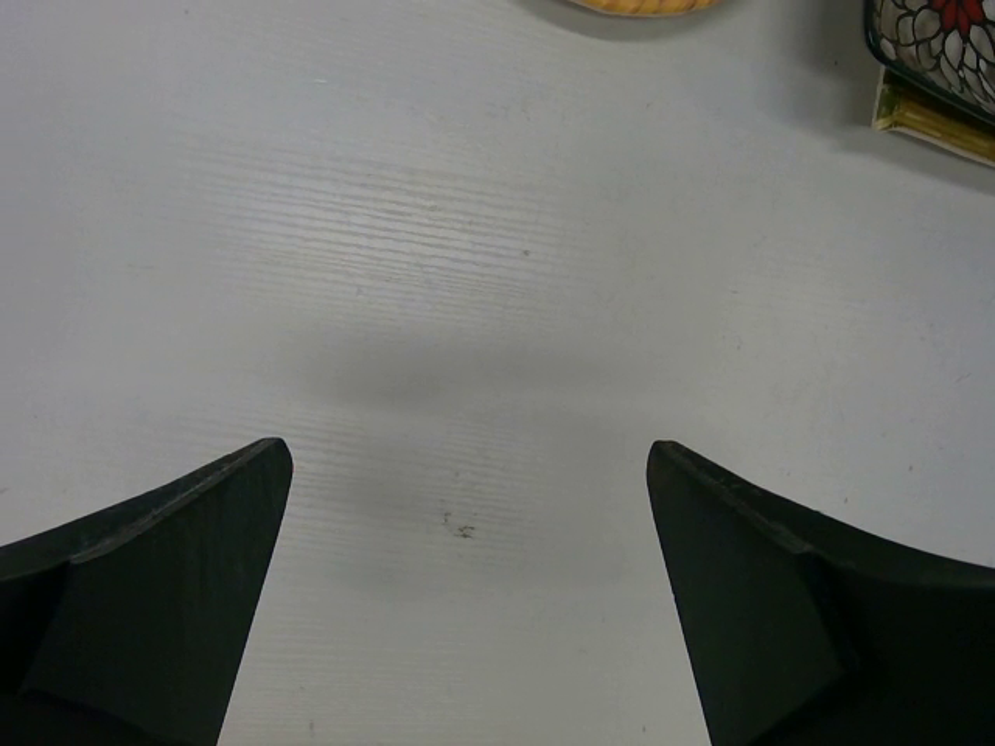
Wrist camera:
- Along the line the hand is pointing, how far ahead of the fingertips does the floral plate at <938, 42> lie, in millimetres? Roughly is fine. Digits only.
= 177
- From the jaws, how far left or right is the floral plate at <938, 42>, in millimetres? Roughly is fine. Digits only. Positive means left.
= -183
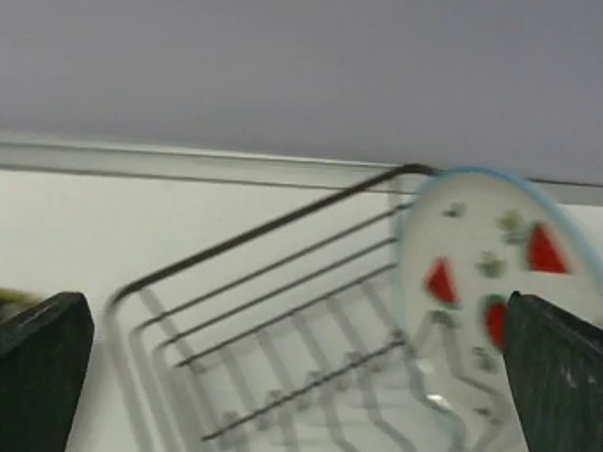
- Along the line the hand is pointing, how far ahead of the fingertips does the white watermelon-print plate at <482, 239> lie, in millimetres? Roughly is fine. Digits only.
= 162
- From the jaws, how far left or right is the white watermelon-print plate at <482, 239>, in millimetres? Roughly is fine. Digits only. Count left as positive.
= -107
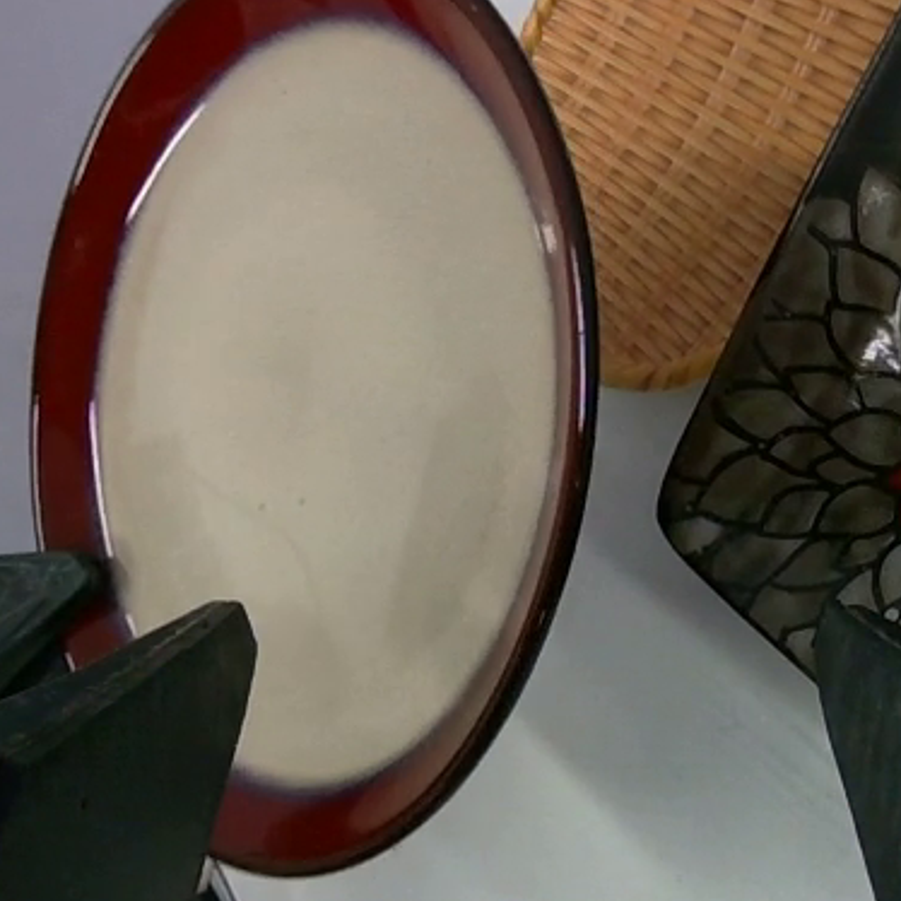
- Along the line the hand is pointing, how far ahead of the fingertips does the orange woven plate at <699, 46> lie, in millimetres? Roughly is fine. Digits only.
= 220
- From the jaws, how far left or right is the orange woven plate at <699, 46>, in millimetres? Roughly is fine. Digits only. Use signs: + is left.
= -52
